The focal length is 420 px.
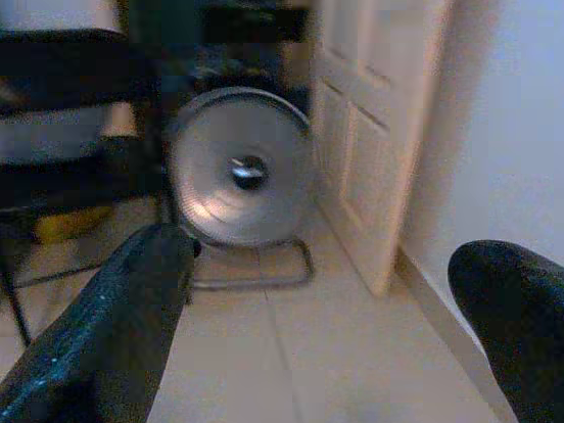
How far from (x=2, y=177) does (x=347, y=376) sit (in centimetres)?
90.8

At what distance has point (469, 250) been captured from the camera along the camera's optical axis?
0.316 ft

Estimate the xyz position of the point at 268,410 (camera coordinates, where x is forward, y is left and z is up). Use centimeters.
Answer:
(87.6, 2.9, -42.4)

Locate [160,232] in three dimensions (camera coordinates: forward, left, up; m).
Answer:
(0.094, 0.027, -0.005)

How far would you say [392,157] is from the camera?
1009 millimetres

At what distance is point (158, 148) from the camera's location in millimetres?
1005

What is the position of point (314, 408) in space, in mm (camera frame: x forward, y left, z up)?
(882, -69, -423)

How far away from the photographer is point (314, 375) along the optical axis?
0.944 meters

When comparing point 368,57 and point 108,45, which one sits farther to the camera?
point 368,57

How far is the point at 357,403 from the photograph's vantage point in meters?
0.891

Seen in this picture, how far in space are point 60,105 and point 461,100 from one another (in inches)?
33.20

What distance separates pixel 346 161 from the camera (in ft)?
4.211

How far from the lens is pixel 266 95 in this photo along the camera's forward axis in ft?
3.623

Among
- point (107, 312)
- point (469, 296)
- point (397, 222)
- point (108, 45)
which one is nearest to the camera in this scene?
point (107, 312)

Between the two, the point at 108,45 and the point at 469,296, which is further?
the point at 108,45

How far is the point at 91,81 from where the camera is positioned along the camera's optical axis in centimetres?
84.4

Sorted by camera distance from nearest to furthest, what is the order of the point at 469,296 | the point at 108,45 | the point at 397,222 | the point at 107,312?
1. the point at 107,312
2. the point at 469,296
3. the point at 108,45
4. the point at 397,222

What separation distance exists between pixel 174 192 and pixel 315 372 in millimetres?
547

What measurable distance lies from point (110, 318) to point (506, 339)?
0.075 metres

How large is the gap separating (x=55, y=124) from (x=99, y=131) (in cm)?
9.7

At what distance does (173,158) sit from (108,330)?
3.432 feet

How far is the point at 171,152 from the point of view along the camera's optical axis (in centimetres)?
105.6

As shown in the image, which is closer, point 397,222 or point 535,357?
point 535,357
